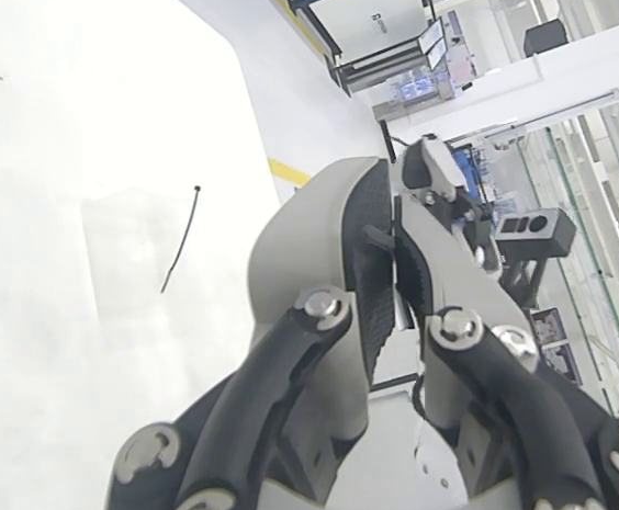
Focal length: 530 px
closer to camera (the spot at (430,32) vs the spot at (544,236))	The spot at (544,236)
the spot at (586,259) or the spot at (86,324) farther away	The spot at (586,259)
nearest to cam (the spot at (77,332)|the spot at (411,0))	The spot at (77,332)
the spot at (600,443) z distance from camera	7.1 cm
